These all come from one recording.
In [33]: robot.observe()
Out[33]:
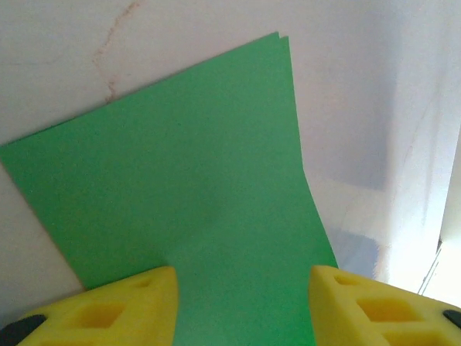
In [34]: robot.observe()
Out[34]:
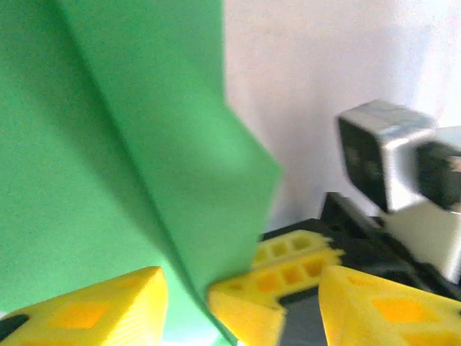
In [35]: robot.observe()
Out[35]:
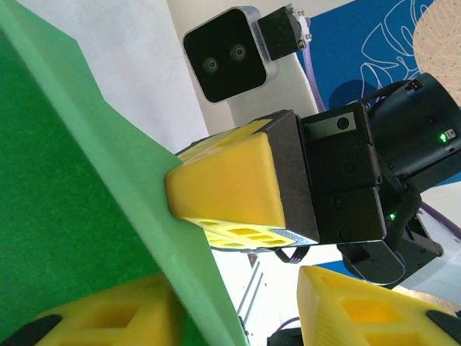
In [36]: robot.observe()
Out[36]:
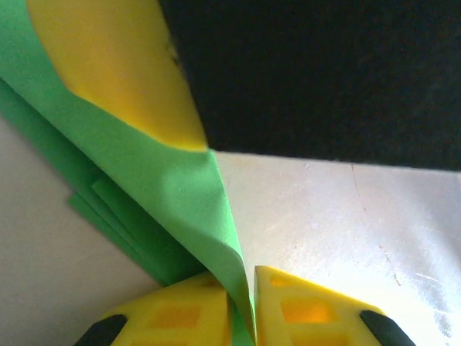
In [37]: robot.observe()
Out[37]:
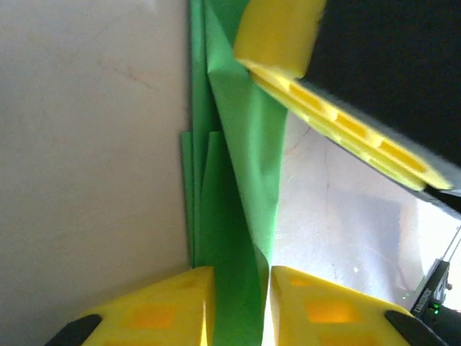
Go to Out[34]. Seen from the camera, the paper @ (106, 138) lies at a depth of 10.9 cm.
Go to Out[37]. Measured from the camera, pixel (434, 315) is 32.6 cm away.
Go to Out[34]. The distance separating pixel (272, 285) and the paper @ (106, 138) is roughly 9.4 cm.
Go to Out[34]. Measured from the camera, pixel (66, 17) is 9.0 cm away.
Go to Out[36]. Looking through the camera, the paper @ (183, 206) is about 7.9 cm away.
